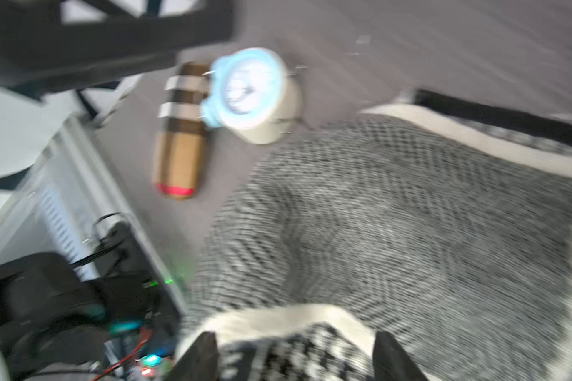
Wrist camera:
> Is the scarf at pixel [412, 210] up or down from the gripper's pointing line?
You'd move down.
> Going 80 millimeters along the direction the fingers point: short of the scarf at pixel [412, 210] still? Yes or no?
yes
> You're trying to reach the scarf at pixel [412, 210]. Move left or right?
Right, as far as I can tell.
